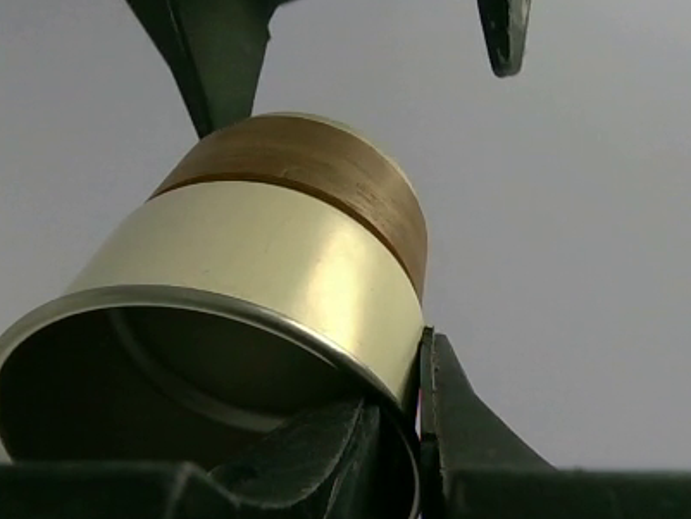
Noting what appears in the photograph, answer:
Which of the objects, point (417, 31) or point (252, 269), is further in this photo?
point (417, 31)

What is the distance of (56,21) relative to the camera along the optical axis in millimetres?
651

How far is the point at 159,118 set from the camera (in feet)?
2.11

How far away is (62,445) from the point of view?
0.14 metres

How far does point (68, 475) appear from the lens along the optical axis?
0.04m

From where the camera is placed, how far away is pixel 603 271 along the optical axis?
62.7 cm

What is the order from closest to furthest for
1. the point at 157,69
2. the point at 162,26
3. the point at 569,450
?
the point at 162,26 → the point at 569,450 → the point at 157,69

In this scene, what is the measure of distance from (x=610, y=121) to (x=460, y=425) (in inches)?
24.97

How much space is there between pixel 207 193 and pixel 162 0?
0.10m

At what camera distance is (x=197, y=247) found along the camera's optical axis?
0.12 m

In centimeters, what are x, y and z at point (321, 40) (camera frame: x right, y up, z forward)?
(-2.1, 20.8, 65.1)

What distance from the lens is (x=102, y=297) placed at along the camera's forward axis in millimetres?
114

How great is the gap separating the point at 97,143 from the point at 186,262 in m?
0.57

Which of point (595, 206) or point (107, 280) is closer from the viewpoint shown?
point (107, 280)

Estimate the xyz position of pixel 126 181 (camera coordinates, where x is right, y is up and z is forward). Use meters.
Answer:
(-0.193, 0.070, 0.634)

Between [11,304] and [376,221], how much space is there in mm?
556

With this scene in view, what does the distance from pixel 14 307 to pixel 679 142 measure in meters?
0.64

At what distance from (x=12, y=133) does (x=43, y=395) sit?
561 mm

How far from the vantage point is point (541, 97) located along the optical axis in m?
0.65

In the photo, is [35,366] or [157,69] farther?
[157,69]

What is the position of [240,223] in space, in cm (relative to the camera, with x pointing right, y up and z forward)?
(-1.8, 0.6, 12.4)

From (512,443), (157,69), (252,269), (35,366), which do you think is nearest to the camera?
(512,443)

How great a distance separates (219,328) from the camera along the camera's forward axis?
158 millimetres
